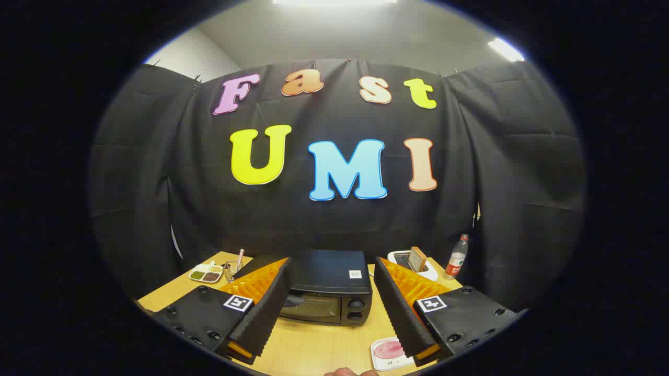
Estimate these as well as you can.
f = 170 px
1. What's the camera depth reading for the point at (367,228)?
73.1 cm
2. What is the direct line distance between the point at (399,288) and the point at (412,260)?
44.4 cm
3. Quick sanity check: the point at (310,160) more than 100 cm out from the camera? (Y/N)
N
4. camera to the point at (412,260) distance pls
44.6 cm
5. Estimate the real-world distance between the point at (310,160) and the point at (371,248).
53.6 cm
